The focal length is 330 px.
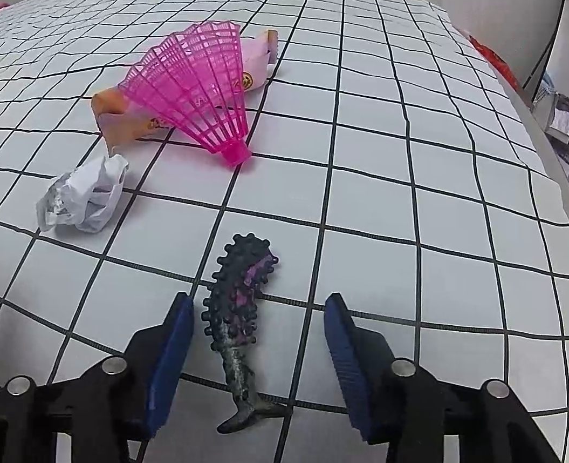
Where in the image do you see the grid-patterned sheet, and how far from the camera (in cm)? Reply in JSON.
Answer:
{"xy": [418, 210], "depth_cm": 16.1}

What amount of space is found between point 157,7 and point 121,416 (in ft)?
1.427

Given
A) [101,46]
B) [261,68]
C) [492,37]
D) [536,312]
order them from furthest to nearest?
[492,37] > [101,46] > [261,68] > [536,312]

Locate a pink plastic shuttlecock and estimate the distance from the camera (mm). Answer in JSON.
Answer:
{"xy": [197, 91], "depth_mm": 136}

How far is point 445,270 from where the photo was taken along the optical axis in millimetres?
142

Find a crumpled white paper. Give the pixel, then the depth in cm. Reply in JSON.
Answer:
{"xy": [84, 196], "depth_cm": 12.7}

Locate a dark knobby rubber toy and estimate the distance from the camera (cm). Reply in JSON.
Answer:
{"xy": [238, 318], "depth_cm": 11.2}

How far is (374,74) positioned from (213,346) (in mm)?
229

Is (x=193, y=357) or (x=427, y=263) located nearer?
(x=193, y=357)

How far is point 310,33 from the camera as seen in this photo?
0.277m

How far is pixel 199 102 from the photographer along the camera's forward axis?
140mm

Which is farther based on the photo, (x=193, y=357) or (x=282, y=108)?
(x=282, y=108)

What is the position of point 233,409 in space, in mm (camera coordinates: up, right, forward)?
(-63, -17, 105)

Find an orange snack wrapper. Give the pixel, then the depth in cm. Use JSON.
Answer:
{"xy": [119, 118], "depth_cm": 15.1}

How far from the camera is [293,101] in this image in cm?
20.5

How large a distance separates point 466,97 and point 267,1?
257 millimetres

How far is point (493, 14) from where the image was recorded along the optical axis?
0.924 metres

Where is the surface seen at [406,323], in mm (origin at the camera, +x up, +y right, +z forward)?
(-38, 51, 127)

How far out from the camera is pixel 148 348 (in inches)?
3.21

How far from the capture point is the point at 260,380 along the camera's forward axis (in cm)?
11.2

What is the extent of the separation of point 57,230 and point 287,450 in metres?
0.146

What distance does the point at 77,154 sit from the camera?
0.170 metres
